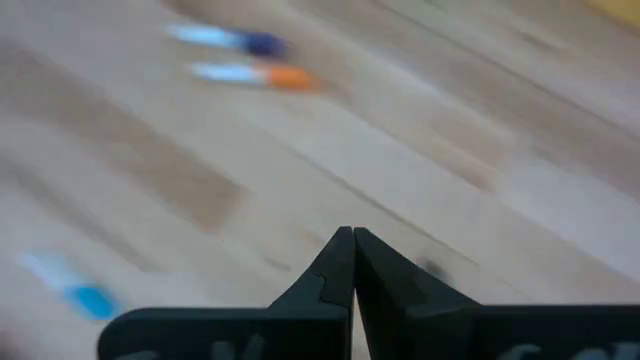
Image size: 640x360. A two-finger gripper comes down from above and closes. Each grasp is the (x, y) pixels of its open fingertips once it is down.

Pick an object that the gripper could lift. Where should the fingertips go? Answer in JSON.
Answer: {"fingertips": [[264, 119], [318, 46]]}

